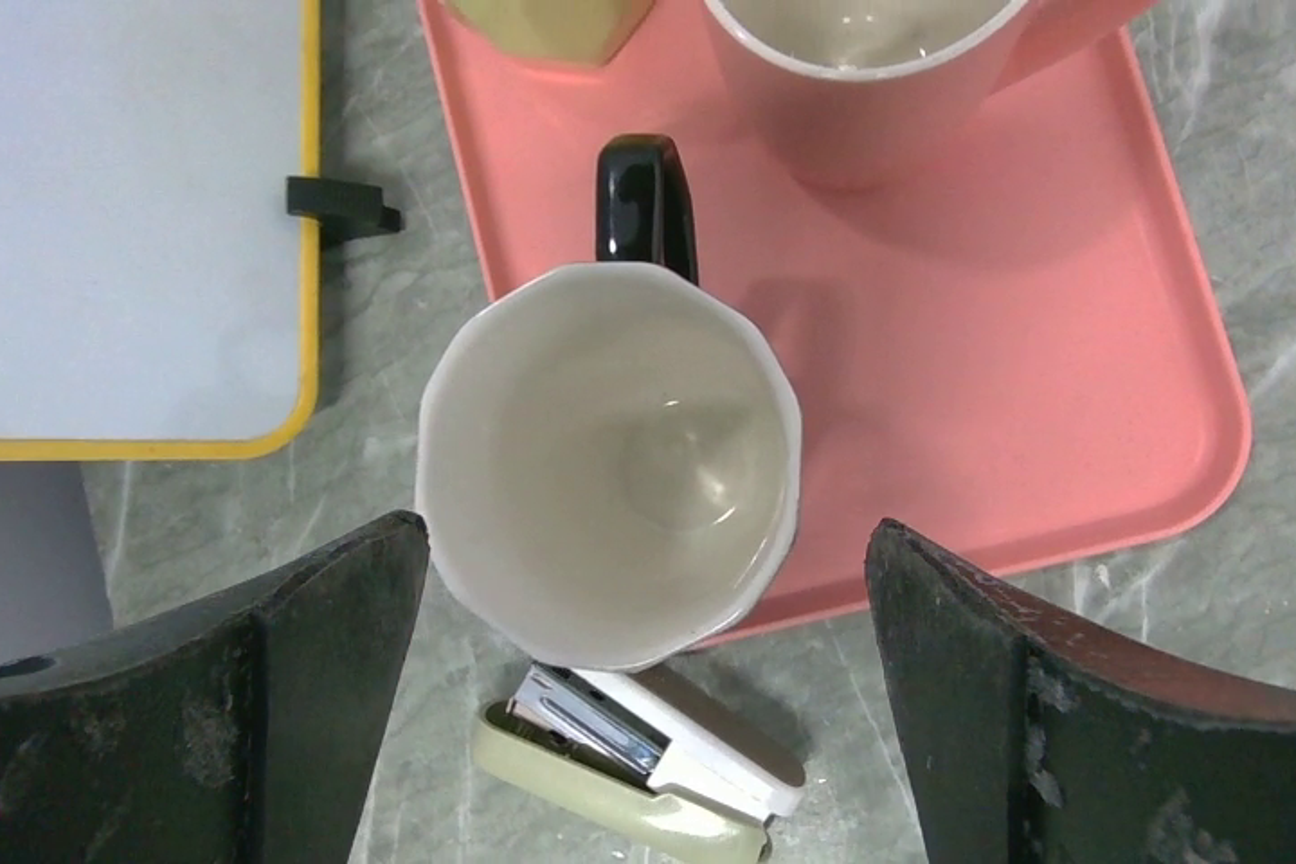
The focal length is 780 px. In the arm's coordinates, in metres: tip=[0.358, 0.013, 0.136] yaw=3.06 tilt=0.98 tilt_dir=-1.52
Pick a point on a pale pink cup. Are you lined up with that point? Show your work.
Pale pink cup: pixel (852, 121)
Going straight down, the gripper lands at: (711, 518)
Error right in the image ≈ 0.042 m
Error up in the image ≈ 0.095 m
Image right, in the arm's axes = (cos(yaw), sin(yaw)) = (cos(3.06), sin(3.06)) = (-0.997, 0.082)
Image up, in the arm's axes = (-sin(yaw), cos(yaw)) = (-0.082, -0.997)
Move = error right × image right + error up × image up = 0.042 × (-0.997, 0.082) + 0.095 × (-0.082, -0.997) = (-0.050, -0.091) m
New position = tip + move = (0.358, 0.013) + (-0.050, -0.091) = (0.308, -0.078) m
Length of the move = √((-0.050)² + (-0.091)²) = 0.104 m
Lined up (within 0.02 m)? 0.104 ≥ 0.02, so no
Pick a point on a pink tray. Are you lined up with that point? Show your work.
Pink tray: pixel (980, 305)
Going straight down, the gripper lands at: (711, 518)
Error right in the image ≈ 0.085 m
Error up in the image ≈ 0.070 m
Image right, in the arm's axes = (cos(yaw), sin(yaw)) = (cos(3.06), sin(3.06)) = (-0.997, 0.082)
Image up, in the arm's axes = (-sin(yaw), cos(yaw)) = (-0.082, -0.997)
Move = error right × image right + error up × image up = 0.085 × (-0.997, 0.082) + 0.070 × (-0.082, -0.997) = (-0.090, -0.063) m
New position = tip + move = (0.358, 0.013) + (-0.090, -0.063) = (0.268, -0.050) m
Length of the move = √((-0.090)² + (-0.063)²) = 0.110 m
Lined up (within 0.02 m)? 0.110 ≥ 0.02, so no
